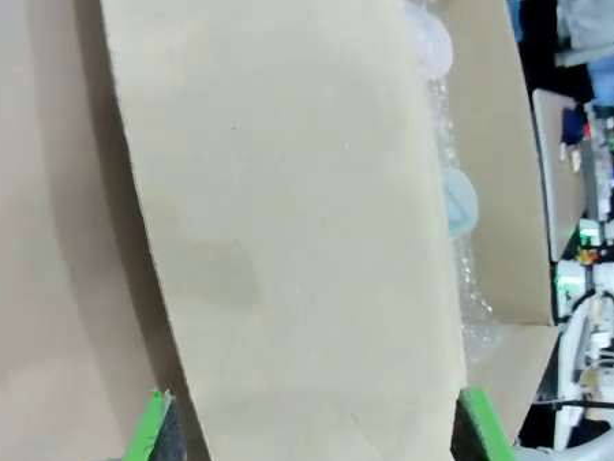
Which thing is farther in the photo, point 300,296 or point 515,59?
point 515,59

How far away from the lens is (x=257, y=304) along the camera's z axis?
7.63 inches

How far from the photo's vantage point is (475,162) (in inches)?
17.71

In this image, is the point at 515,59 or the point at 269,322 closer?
the point at 269,322

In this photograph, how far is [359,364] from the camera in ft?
0.682

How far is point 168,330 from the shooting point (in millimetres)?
216

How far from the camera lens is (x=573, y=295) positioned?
1.797m

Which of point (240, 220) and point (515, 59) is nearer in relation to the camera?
point (240, 220)

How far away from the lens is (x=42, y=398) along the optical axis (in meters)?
0.163

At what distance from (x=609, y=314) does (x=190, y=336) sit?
2.893 meters

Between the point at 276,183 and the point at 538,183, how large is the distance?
323 millimetres

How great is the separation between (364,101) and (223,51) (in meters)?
0.061

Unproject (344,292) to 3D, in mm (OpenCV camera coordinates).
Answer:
(16, 26, 204)

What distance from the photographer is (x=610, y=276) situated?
67.04 inches

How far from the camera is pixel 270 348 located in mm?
197

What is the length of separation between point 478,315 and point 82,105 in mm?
390

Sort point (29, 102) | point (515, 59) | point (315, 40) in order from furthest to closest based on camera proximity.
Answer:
point (515, 59), point (315, 40), point (29, 102)

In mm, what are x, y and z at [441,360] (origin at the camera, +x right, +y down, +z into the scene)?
(63, 60, 219)

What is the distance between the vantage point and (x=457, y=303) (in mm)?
223

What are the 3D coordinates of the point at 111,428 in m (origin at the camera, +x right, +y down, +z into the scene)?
(-0.082, 0.082, 0.185)

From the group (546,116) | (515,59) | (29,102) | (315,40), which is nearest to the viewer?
(29,102)

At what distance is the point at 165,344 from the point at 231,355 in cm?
4.0

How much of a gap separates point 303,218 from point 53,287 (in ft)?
0.336
